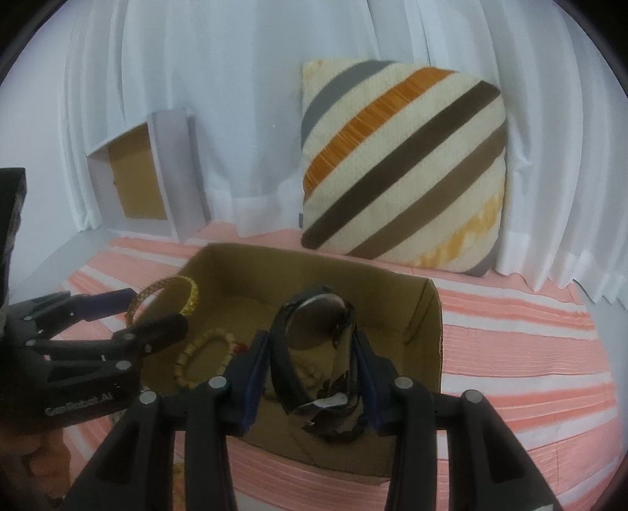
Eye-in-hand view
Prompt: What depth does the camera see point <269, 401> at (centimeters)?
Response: 22.5 centimeters.

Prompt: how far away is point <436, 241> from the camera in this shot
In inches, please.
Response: 14.2 inches.

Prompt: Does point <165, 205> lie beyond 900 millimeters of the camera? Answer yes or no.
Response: No.

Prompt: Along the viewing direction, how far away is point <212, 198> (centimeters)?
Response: 55.8 centimeters.

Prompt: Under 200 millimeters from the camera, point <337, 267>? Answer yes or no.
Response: No.

